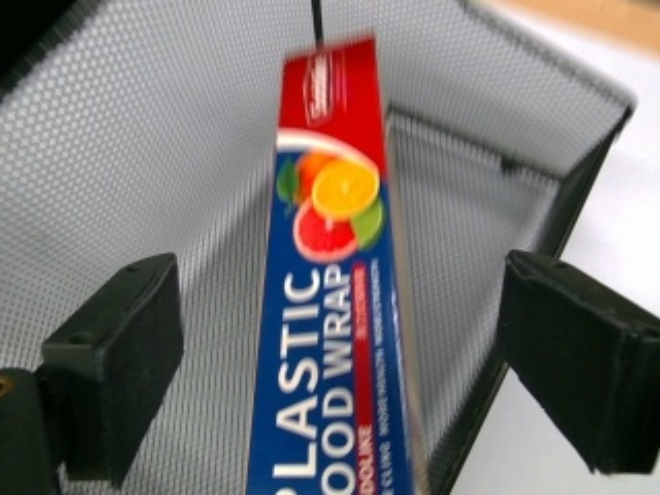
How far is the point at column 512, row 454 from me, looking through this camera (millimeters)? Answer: About 225 millimeters
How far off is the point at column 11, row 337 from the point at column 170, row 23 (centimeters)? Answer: About 26.2 centimeters
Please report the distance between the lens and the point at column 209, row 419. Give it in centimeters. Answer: About 23.6 centimeters
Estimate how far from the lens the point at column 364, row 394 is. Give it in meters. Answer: About 0.142 meters
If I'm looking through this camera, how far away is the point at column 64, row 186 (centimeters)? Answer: About 29.8 centimeters
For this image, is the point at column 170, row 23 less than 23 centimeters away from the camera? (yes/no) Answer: No
